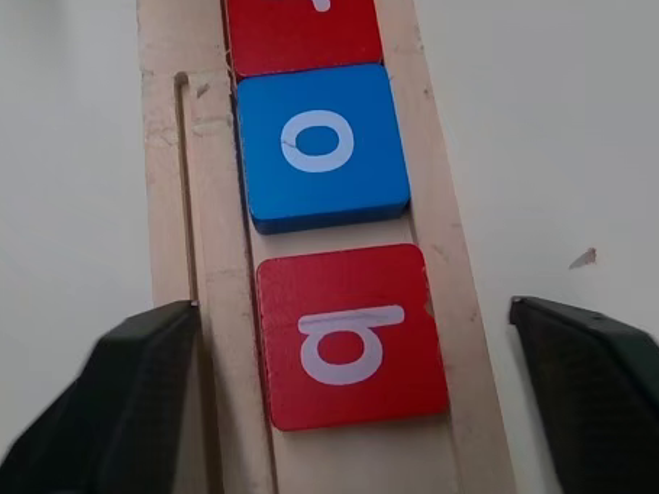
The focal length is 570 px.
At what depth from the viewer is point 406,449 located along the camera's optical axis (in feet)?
0.35

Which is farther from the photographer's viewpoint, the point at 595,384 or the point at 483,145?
the point at 483,145

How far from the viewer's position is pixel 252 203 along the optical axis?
0.11 metres

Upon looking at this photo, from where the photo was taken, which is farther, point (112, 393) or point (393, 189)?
point (393, 189)

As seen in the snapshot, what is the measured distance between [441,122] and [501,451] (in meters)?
0.07

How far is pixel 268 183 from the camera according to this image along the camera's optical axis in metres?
0.11

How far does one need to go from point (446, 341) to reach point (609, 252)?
44mm

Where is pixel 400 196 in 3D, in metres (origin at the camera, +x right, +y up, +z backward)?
(0.014, 0.010, -0.115)

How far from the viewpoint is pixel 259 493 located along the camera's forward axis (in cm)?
10.2

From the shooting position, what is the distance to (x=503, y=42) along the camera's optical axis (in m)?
0.14

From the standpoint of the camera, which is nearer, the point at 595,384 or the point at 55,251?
the point at 595,384

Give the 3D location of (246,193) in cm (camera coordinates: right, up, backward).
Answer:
(-1.7, 1.1, -11.5)

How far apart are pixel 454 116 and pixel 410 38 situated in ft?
0.07

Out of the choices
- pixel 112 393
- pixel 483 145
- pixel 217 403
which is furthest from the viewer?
pixel 483 145

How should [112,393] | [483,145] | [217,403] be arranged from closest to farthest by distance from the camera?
[112,393]
[217,403]
[483,145]

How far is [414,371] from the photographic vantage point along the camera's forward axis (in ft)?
0.34

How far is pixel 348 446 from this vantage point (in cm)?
10.5

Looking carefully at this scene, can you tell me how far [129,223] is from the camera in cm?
12.2

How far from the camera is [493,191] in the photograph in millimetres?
129

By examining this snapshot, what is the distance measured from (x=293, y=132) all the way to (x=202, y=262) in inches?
1.28

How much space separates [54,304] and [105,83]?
5.2cm

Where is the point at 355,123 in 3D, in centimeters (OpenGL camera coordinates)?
(0.5, 2.5, -11.8)
